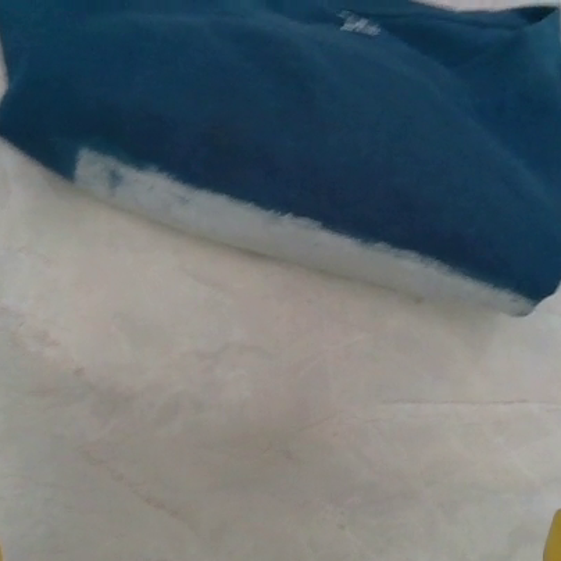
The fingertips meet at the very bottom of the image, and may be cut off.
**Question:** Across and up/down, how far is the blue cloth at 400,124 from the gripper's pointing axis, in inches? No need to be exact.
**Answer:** 2 in to the right / 2 in up.

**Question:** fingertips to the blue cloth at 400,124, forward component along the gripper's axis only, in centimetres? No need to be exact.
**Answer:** Roughly 14 cm.

